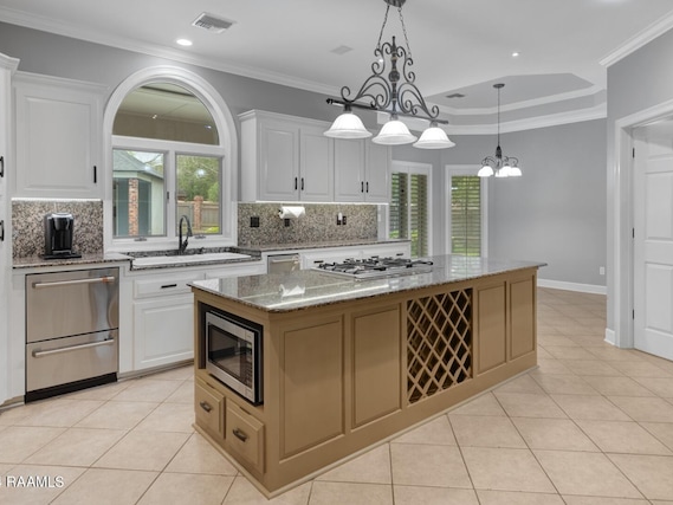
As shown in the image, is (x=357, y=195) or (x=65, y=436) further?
(x=357, y=195)

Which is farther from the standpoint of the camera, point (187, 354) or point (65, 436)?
point (187, 354)

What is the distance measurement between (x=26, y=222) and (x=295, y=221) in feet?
8.74

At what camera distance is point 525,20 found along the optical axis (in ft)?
12.0

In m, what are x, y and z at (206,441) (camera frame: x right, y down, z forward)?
(-0.75, 1.09, 2.56)

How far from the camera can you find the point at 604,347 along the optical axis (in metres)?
4.39

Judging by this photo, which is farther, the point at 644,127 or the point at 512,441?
the point at 644,127

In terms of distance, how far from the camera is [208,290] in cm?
237

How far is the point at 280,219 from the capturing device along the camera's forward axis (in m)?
5.19

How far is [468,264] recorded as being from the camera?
11.3 ft

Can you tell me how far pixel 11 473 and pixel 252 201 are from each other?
3.05 metres

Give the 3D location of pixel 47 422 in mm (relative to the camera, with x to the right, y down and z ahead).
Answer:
(-1826, 1077, 2804)

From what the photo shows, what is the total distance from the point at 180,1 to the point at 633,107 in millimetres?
4015

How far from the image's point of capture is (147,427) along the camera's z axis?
274cm

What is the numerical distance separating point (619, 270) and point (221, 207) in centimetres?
408

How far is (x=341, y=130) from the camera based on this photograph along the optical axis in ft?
8.82

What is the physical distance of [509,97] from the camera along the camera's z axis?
267 inches

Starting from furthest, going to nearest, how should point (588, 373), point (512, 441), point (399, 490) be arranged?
point (588, 373) → point (512, 441) → point (399, 490)

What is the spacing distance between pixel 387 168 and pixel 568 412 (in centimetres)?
375

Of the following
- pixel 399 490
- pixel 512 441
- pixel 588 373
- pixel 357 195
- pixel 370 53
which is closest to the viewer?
pixel 399 490

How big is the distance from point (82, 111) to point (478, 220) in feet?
21.3

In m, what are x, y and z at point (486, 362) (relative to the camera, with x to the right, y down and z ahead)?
(1.08, 0.79, 3.20)

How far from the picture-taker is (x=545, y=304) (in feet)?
20.6
